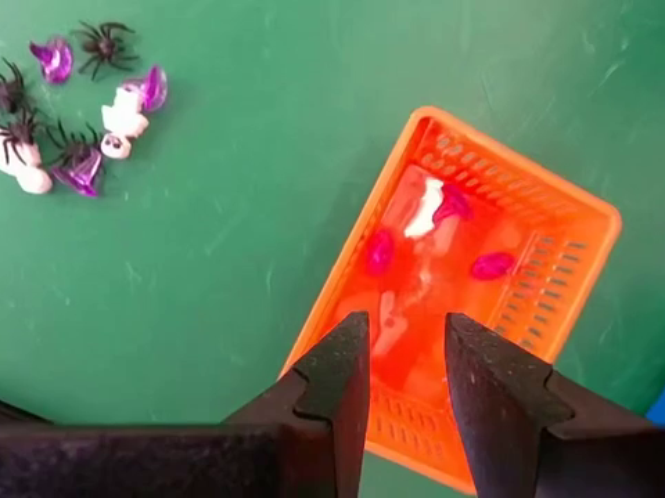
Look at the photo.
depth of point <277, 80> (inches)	9.9
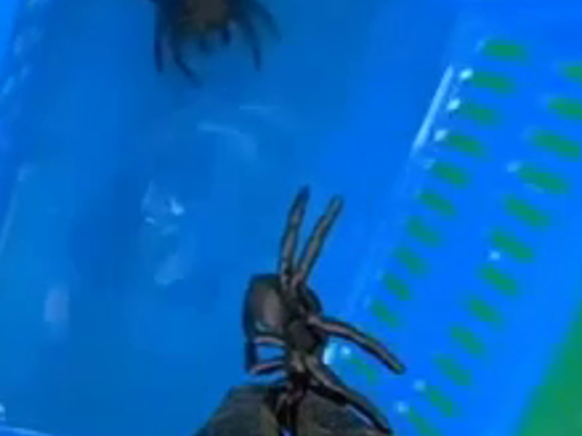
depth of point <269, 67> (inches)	7.2
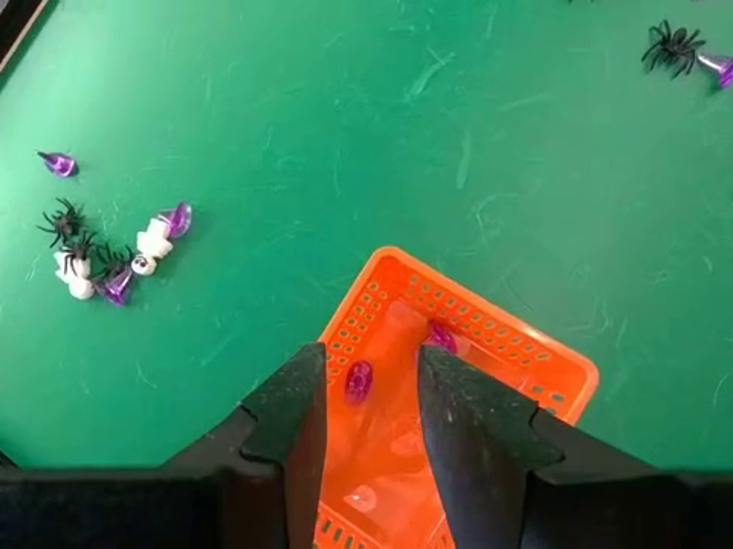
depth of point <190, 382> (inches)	11.6
